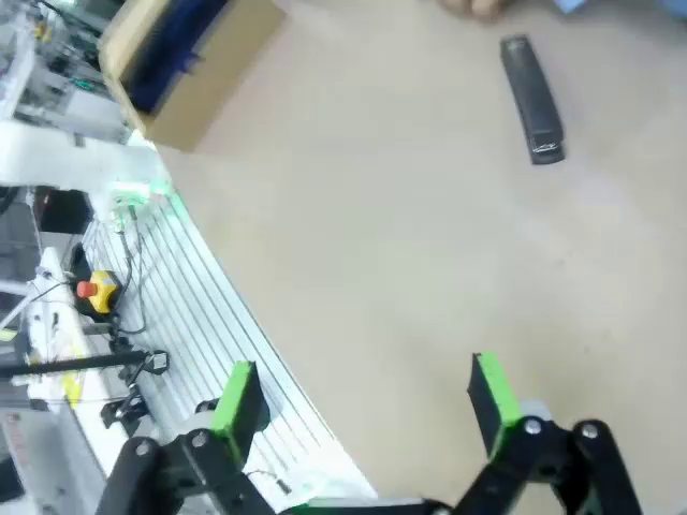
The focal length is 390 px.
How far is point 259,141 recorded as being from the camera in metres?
0.455

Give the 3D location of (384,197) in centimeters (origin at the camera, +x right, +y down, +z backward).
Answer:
(4.0, -6.7, -38.1)

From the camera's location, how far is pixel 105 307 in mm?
798

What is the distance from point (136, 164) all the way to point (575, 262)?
0.807 metres

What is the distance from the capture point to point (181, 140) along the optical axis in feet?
1.589

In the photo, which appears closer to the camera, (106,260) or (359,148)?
(359,148)

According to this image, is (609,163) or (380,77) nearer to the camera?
(609,163)

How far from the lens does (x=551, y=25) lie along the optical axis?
298 millimetres

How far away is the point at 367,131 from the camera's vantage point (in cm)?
39.0

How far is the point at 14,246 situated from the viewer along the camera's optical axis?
2.760m

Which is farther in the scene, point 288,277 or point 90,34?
point 90,34

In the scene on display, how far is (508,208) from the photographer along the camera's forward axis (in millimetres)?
326

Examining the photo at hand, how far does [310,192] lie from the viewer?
1.379 ft

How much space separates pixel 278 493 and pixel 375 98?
23.95 inches

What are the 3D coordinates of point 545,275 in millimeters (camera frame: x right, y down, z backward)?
(177, 9, -310)

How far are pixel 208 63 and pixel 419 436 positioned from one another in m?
0.493

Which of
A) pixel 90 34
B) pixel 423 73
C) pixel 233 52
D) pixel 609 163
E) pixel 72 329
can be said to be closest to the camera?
pixel 609 163

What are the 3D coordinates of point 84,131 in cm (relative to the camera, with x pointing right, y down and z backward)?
(-168.0, -86.2, -199.4)

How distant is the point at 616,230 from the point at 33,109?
2.658 meters

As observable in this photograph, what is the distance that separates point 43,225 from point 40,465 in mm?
1641

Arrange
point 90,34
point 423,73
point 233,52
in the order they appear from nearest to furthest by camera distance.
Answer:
point 423,73 < point 233,52 < point 90,34

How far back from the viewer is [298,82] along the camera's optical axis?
430 mm

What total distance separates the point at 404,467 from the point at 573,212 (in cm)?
29.8
